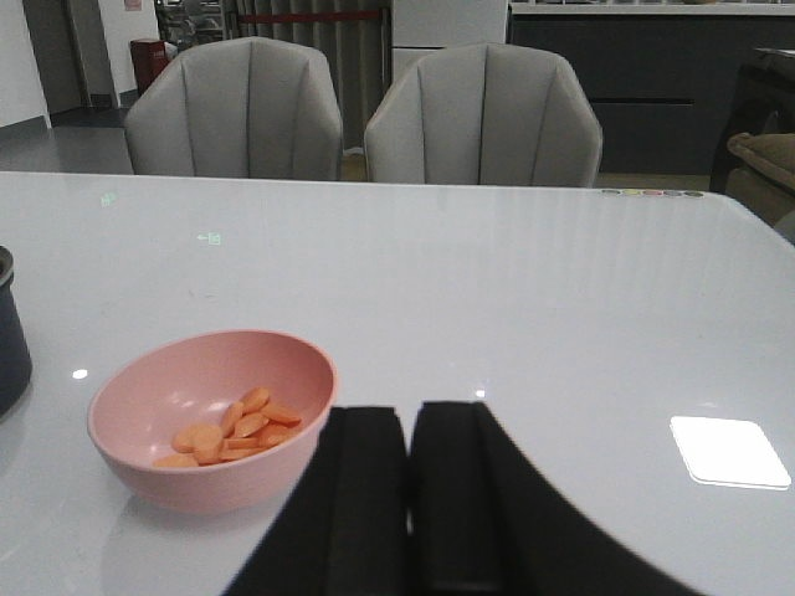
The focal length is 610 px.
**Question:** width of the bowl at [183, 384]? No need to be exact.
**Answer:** I'd say 12 cm.

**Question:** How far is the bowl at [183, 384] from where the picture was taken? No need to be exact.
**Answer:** Close to 39 cm.

